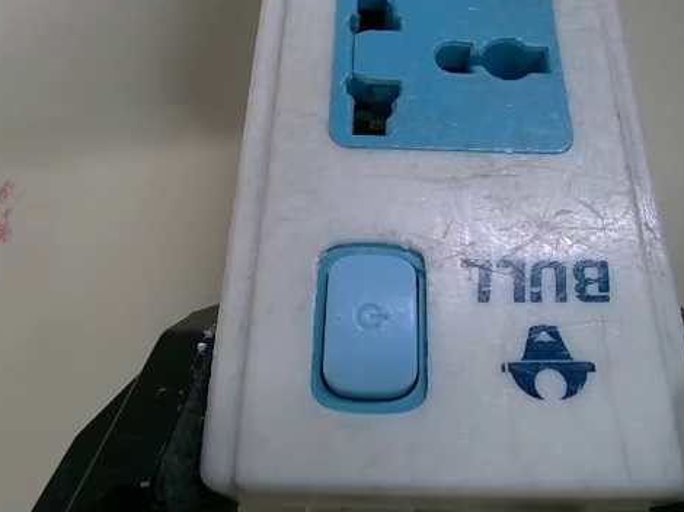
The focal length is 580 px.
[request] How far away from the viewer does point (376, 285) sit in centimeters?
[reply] 6.8
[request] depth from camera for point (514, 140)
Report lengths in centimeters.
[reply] 7.4
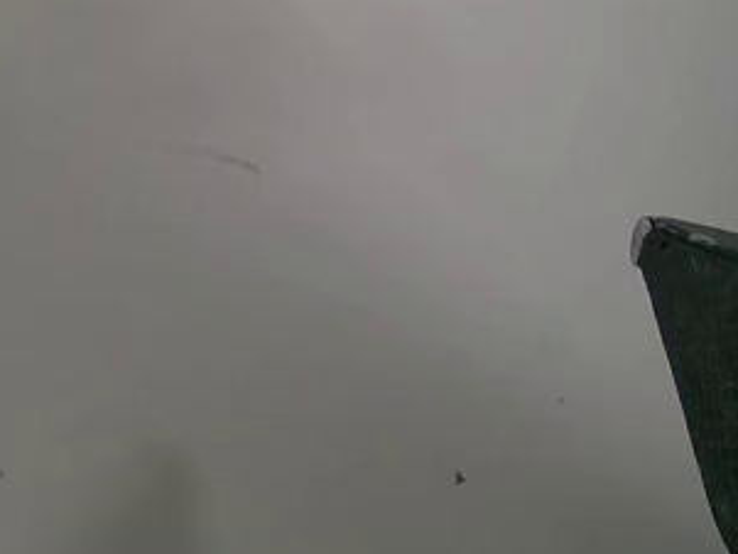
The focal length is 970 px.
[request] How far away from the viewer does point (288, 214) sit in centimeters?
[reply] 15.6
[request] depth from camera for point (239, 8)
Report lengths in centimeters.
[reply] 16.2
